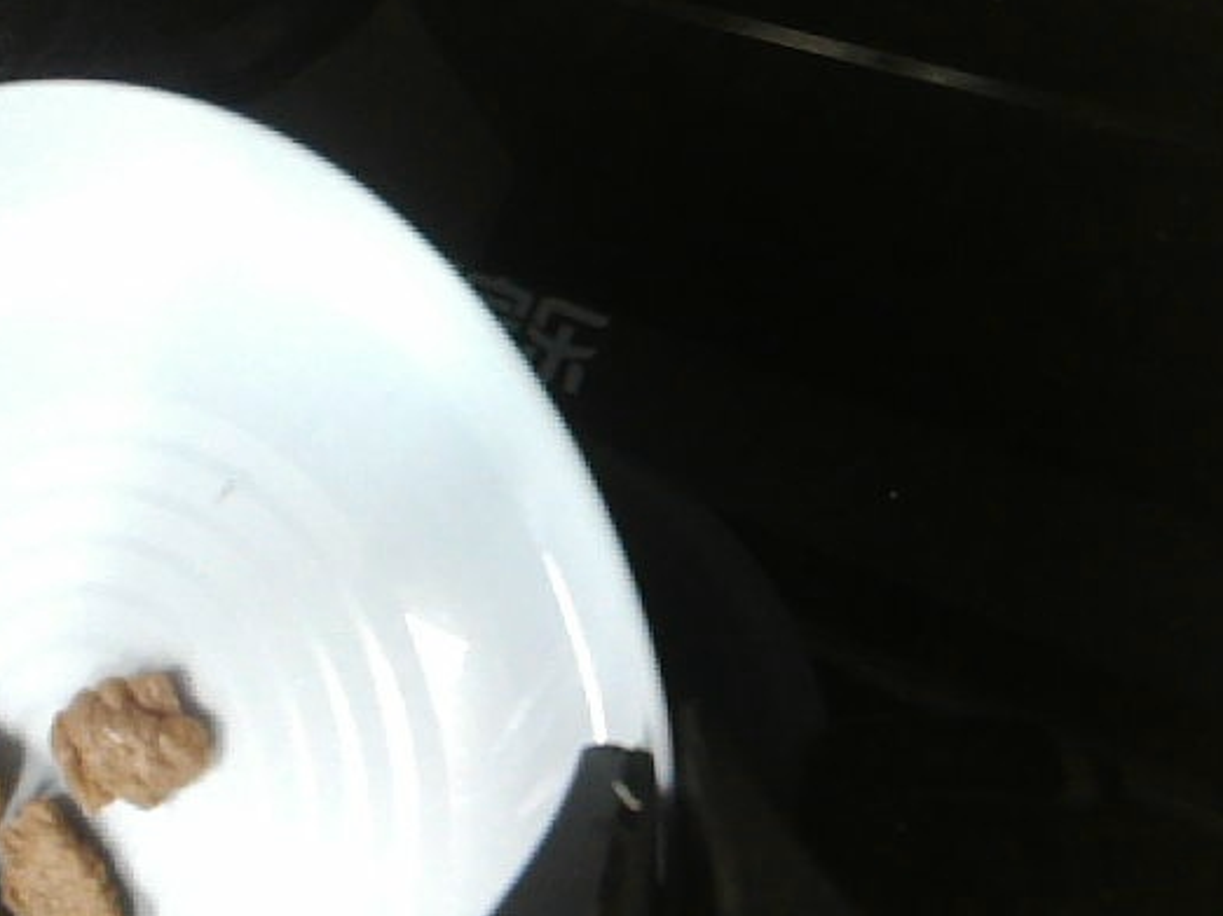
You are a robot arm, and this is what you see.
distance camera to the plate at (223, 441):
6 in
